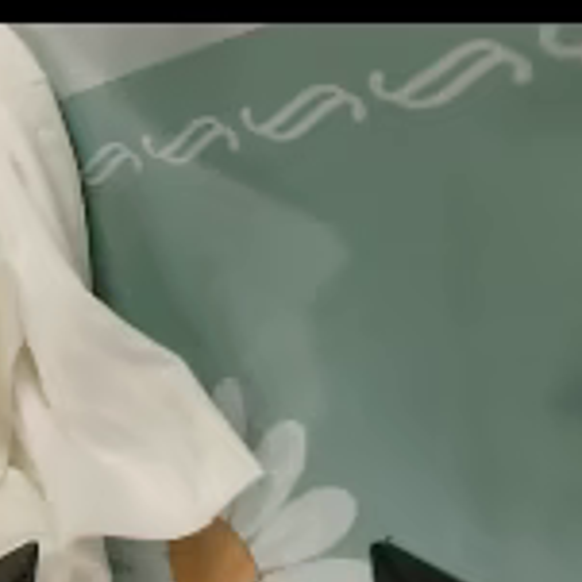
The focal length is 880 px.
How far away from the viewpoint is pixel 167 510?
22.9 cm

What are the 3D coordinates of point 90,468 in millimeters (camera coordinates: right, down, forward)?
(-56, 49, 240)

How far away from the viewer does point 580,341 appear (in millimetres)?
162

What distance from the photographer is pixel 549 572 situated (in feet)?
0.57

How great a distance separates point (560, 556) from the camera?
0.17 metres

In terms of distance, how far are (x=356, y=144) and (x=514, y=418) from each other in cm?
6.3

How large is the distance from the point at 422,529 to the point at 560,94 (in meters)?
0.09

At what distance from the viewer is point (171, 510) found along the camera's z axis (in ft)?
0.75

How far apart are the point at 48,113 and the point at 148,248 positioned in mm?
51

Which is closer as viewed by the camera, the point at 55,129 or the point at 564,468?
the point at 564,468

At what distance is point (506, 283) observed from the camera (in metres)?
0.17

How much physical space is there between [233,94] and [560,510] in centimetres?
11.3

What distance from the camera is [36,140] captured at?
25.1 cm

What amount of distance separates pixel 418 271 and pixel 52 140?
0.12m

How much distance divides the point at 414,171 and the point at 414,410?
0.05 metres

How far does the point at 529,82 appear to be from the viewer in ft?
0.53

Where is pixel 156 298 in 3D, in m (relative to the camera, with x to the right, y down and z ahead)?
(-0.037, 0.002, 0.240)

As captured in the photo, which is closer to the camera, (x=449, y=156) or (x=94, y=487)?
(x=449, y=156)

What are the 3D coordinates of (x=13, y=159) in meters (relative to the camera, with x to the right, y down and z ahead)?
(-0.080, -0.038, 0.254)

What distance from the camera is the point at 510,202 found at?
166mm
